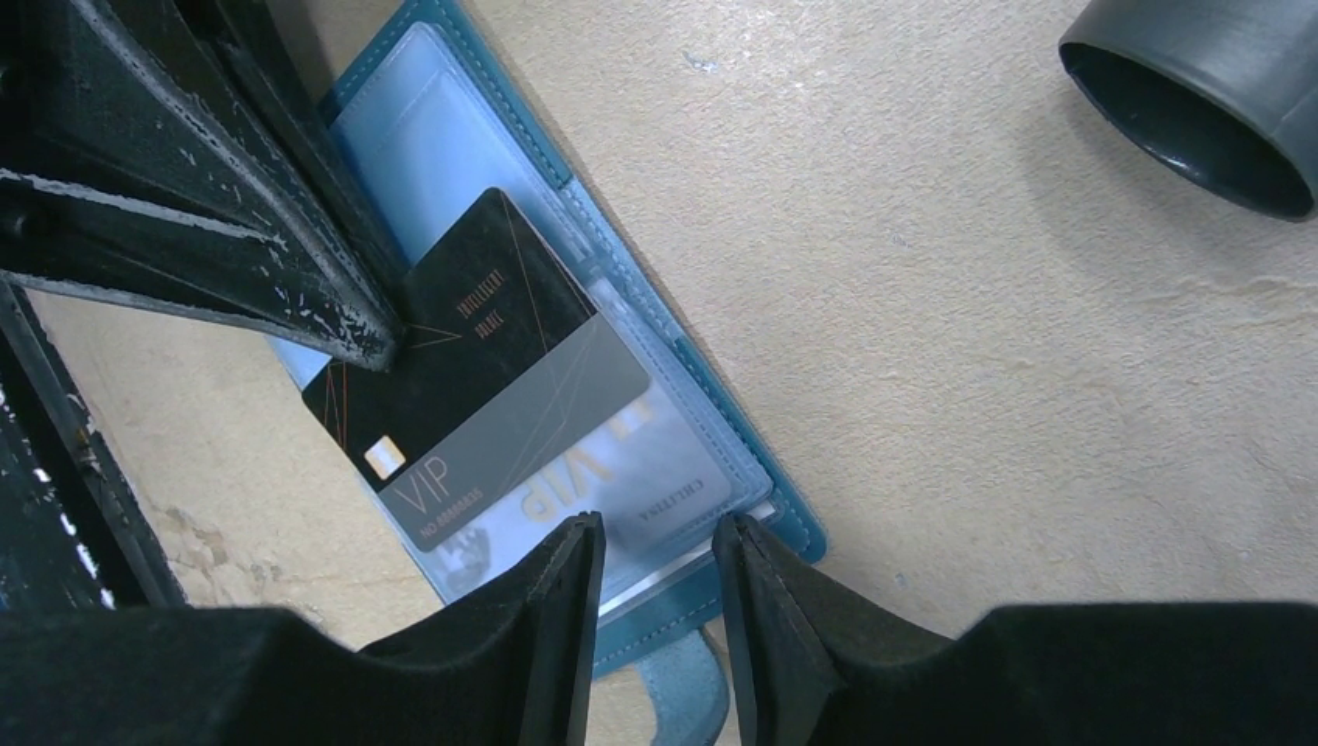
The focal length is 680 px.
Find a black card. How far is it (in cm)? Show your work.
Pixel: (515, 372)
Edges: (403, 293), (539, 468)
Size in the image = √((539 - 403)² + (468 - 293)²) = 222 px
Physical size ≈ 5.2 cm
Depth = focal length × physical size / size in the image = 680 × 5.2 / 222 = 15.9 cm
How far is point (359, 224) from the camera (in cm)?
14.9
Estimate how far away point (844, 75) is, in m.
0.13
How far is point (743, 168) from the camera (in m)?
0.14
